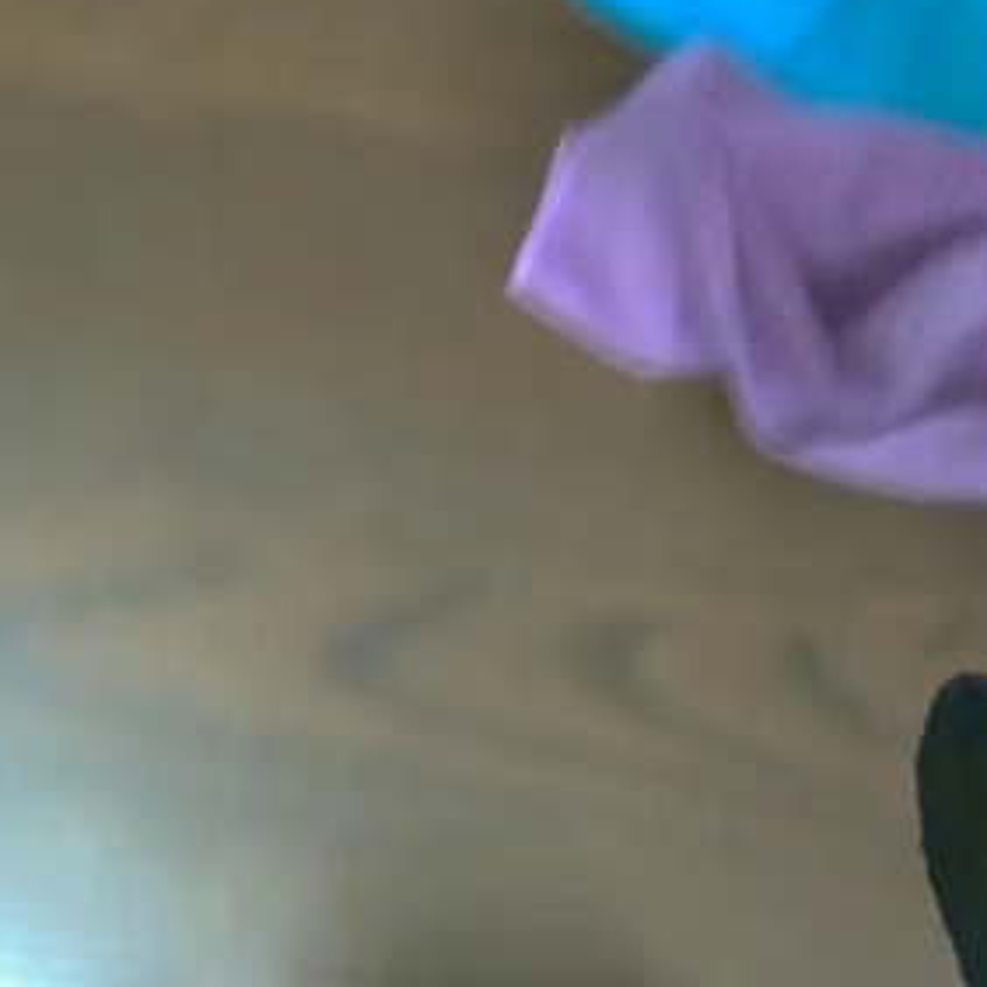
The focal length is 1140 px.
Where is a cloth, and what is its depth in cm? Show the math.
Pixel: (911, 285)
Edge pixels: (800, 466), (895, 122)
Size in the image = sqrt((895 - 800)^2 + (466 - 122)^2) = 357 px
Actual size: about 13.1 cm
Depth = focal length * actual size / size in the image = 1140 * 13.1 / 357 = 41.8 cm
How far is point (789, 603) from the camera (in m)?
0.428
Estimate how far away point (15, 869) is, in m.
0.395
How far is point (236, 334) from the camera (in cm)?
44.7
